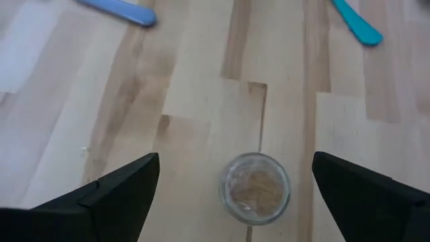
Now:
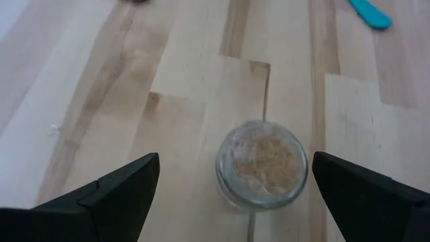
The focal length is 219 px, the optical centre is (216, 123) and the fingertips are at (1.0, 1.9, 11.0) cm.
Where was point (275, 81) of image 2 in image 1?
[271, 100]
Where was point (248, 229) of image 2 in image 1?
[247, 233]
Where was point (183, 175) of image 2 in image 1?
[191, 188]
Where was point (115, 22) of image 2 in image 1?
[127, 48]
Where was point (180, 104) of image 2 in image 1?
[187, 125]
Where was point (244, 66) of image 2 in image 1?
[243, 87]
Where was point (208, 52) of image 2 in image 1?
[211, 75]
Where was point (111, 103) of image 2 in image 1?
[130, 126]
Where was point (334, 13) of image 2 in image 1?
[328, 30]
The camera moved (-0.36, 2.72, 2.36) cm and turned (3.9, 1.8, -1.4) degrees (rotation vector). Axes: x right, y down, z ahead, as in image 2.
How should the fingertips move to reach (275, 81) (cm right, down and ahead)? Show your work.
Same point in image 1: (271, 100)
Lens distortion: small
Corrected for the turn = (271, 100) rotated by (-3.9, -1.8, 1.4) degrees = (264, 116)
Parallax in y = 116 - 81 = 35 px
Pixels from centre = 116 - 123 = -7 px
Depth = (focal length · move down - pixels from centre · move ahead) / parallax = (219 · 2.72 - (-7) · 2.36) / 35 = (595.68 - (-16.52)) / 35 = 612.2 / 35 = 17.5 cm
Right of the camera = (x - centre x) · depth / focal length = (275 - 216) · 17.5 / 219 = 4.7 cm
Down from the camera = (y - centre y) · depth / focal length = (81 - 123) · 17.5 / 219 = -3.4 cm
Offset = (right, down, depth) - fingertips = (4.7, -3.4, 17.5) - (1.0, 1.9, 11.0) = (3.7, -5.3, 6.5) cm
Would the fingertips close on that exact spot? no
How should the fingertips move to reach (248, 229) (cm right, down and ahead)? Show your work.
Same point in image 1: (247, 233)
Lens distortion: small
Corrected for the turn = (247, 233) rotated by (-3.9, -1.8, 1.4) degrees = (238, 253)
Parallax in y = 253 - 229 = 24 px
Pixels from centre = 253 - 123 = 130 px
Depth = (focal length · move down - pixels from centre · move ahead) / parallax = (219 · 2.72 - 130 · 2.36) / 24 = (595.68 - 306.8) / 24 = 288.88 / 24 = 12.0 cm
Right of the camera = (x - centre x) · depth / focal length = (248 - 216) · 12.0 / 219 = 1.8 cm
Down from the camera = (y - centre y) · depth / focal length = (229 - 123) · 12.0 / 219 = 5.8 cm
Offset = (right, down, depth) - fingertips = (1.8, 5.8, 12.0) - (1.0, 1.9, 11.0) = (0.8, 3.9, 1.0) cm
Would the fingertips close on that exact spot? no
